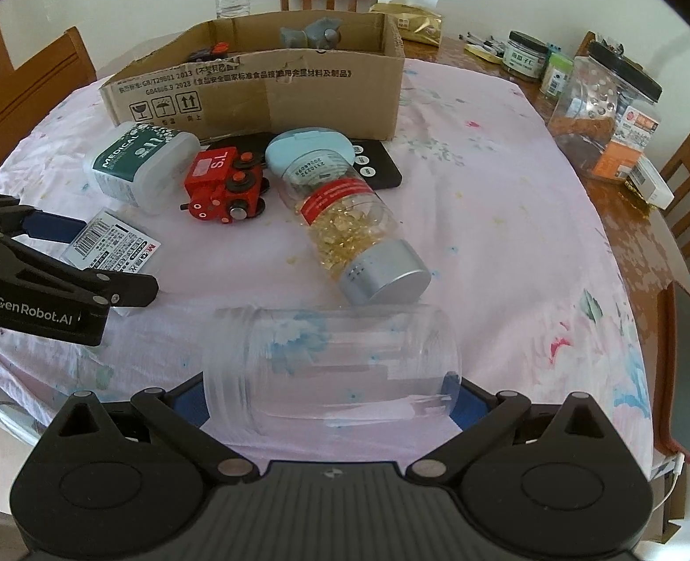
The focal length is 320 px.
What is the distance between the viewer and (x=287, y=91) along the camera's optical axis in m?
0.208

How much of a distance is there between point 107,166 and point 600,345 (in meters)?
0.352

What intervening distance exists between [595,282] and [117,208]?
36.4cm

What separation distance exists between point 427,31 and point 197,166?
0.495m

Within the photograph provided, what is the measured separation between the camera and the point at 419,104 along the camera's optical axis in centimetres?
30.1

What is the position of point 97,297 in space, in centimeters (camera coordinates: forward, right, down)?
(9.9, -9.4, 0.5)

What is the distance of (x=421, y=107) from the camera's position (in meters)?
0.296

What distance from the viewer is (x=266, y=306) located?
16.9cm

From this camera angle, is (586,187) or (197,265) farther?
(586,187)

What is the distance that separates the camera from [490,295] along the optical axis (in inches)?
7.02

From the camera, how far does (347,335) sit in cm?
11.7

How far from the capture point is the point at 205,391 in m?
0.103

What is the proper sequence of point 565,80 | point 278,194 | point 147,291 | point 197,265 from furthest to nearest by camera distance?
point 565,80 > point 278,194 > point 197,265 > point 147,291

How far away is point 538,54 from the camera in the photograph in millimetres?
370

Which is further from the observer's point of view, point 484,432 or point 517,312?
point 517,312

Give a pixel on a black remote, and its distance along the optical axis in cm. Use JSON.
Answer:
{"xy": [374, 163], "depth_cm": 22.3}

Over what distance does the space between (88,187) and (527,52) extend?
2.042 ft

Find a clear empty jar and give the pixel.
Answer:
(335, 355)

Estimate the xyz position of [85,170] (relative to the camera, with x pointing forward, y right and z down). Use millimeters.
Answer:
(183, -197, -88)
